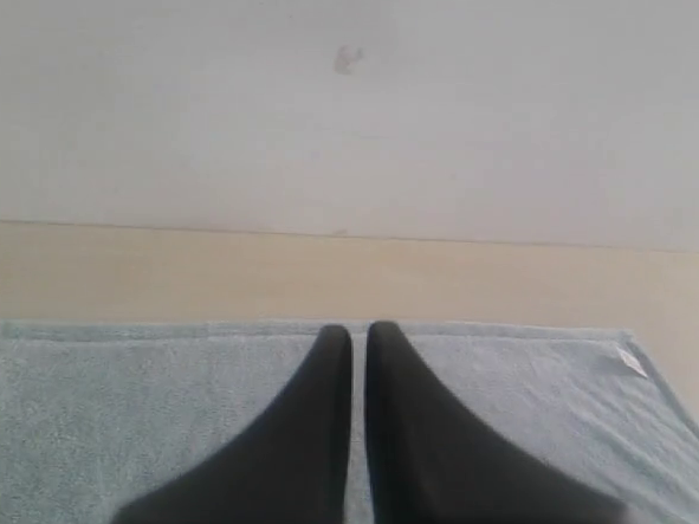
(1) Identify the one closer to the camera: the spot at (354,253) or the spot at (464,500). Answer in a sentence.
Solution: In the depth comparison of the spot at (354,253) and the spot at (464,500), the closer one is the spot at (464,500).
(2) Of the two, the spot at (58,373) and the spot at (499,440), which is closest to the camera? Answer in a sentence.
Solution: Of the spot at (58,373) and the spot at (499,440), the one in front from the camera's view is the spot at (499,440).
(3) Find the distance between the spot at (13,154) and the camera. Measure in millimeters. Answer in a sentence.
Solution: From the lens, the spot at (13,154) is about 552 millimeters away.
